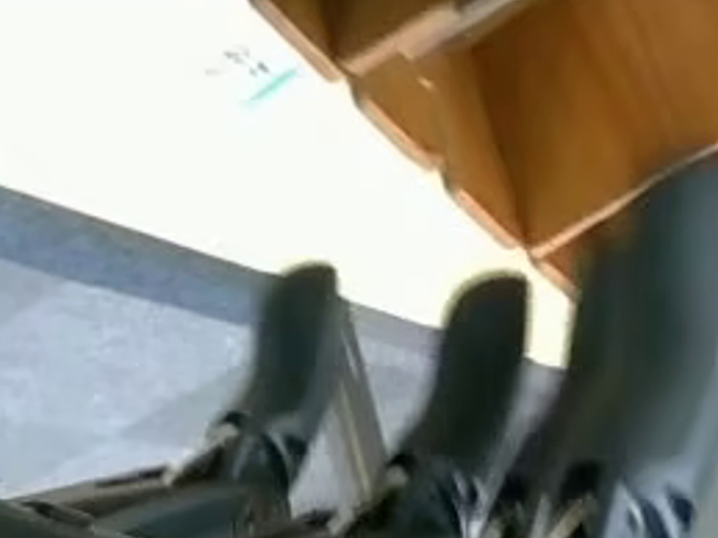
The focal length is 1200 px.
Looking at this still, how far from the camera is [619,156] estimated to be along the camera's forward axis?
0.768ft

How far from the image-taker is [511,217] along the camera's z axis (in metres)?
0.242

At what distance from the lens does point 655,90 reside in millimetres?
233

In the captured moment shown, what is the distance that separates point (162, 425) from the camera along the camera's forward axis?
2.288 metres

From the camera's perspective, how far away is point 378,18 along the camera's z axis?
0.673 ft
